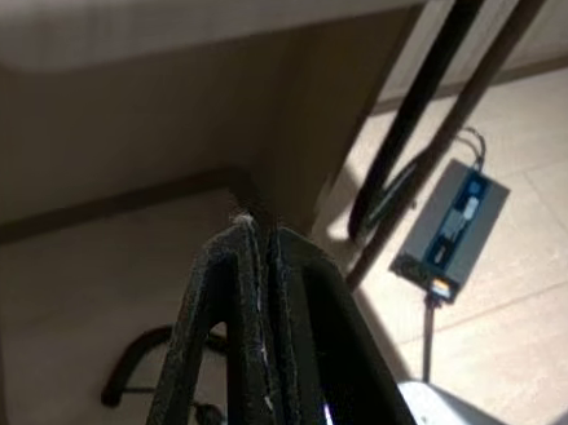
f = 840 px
In the real scene, the spot at (104, 177) and the spot at (158, 216) are separated by 0.4 feet, point to point.
Of the spot at (397, 335) and the spot at (470, 163), the shallower in depth is the spot at (397, 335).
The range from the camera to the spot at (104, 177) is 3.8 feet.
The spot at (158, 216) sits 4.0 feet from the camera.
The spot at (470, 163) lies at a distance from the spot at (397, 335) of about 1.1 feet.
The range from the camera to the spot at (40, 190) is 3.7 feet.
The distance from the camera to the spot at (39, 326) comes out to 3.6 feet.
The spot at (40, 190) lies at a distance from the spot at (39, 326) of about 0.6 feet.
